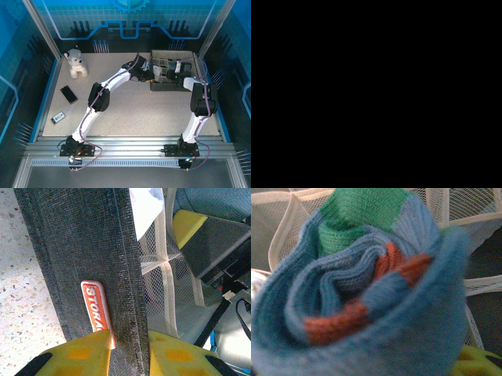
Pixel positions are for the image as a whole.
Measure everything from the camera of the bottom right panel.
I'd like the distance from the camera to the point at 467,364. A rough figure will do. 6 cm.
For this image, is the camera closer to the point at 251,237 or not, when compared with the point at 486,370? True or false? False.
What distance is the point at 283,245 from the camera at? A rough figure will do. 13 cm.
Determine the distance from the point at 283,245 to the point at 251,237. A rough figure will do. 5 cm.
